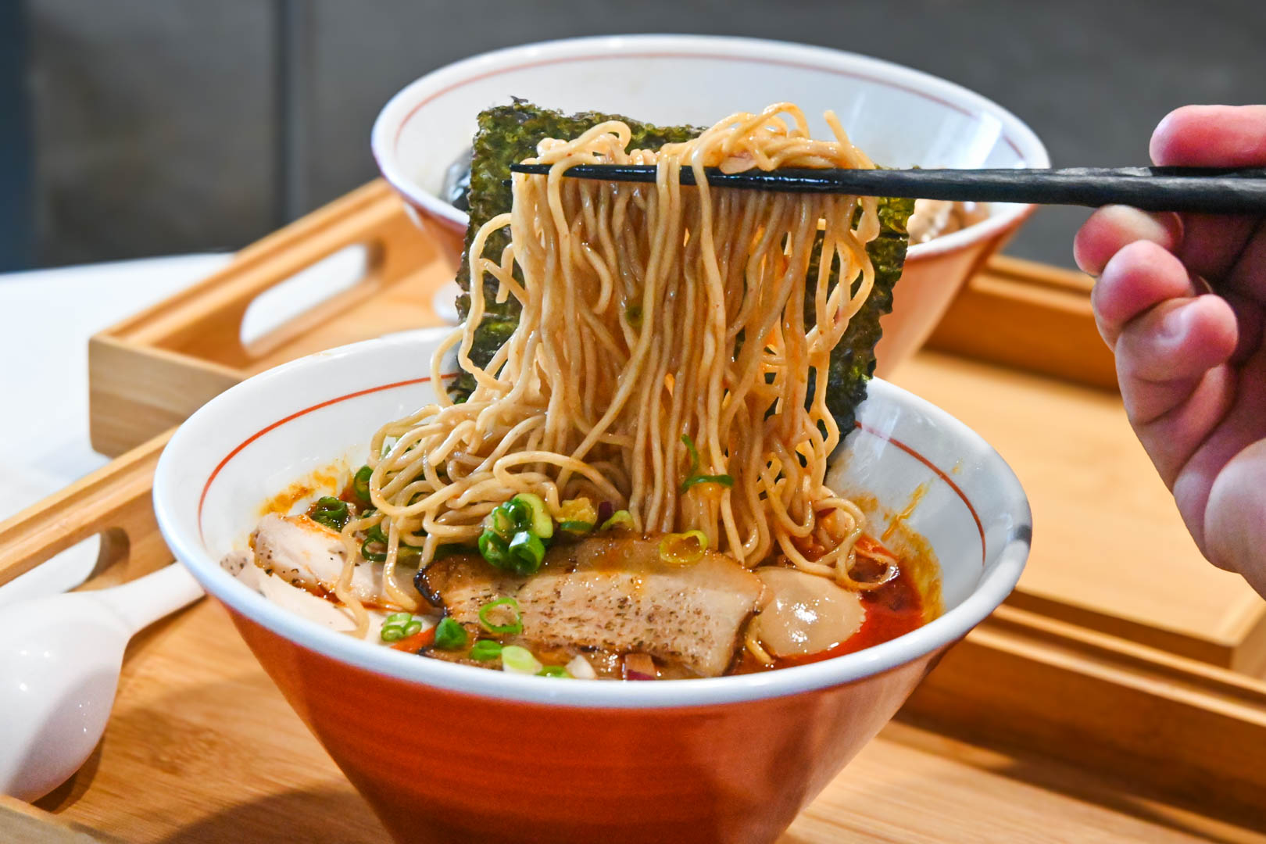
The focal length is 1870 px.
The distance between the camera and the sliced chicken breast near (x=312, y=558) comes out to 432 millimetres.
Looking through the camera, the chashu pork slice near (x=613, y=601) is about 420 millimetres away.
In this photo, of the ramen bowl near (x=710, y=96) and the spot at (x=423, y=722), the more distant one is the ramen bowl near (x=710, y=96).
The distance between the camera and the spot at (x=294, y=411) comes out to 455 millimetres.
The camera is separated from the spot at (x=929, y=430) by 451 millimetres.
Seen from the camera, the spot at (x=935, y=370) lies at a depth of 707 millimetres.
